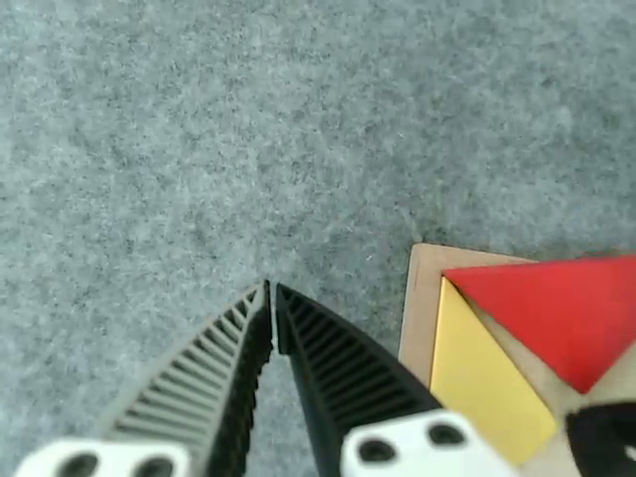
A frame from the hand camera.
**Straight-line distance, the surface at (57, 350) to the carpet at (249, 120)? No need to be exact. Say it as you would aloud.**
four inches

**Estimate the camera's range to the carpet at (249, 120). No need to be exact. Say it as you would aloud.**
seven inches

**depth of the surface at (423, 100)
No need to be exact. Say it as you would aloud.**
seven inches

